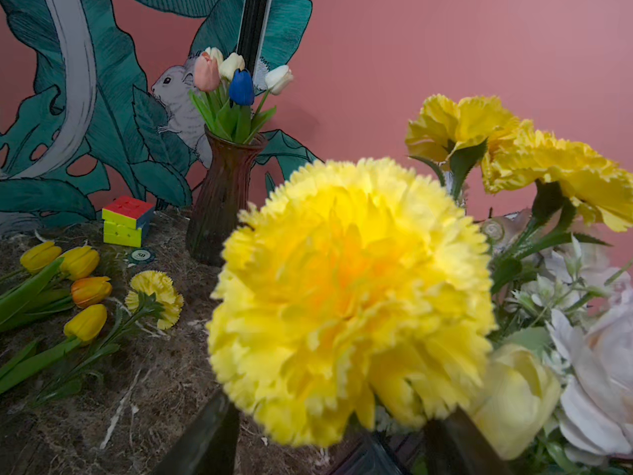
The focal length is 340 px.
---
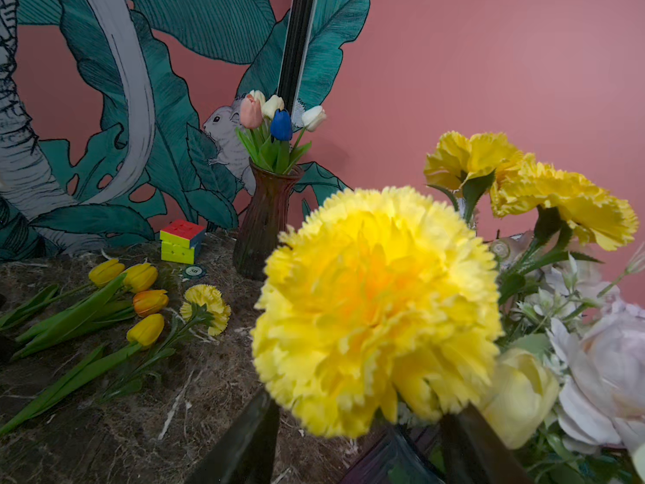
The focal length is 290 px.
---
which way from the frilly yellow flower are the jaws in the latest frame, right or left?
right
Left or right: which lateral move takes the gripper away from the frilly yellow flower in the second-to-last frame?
right
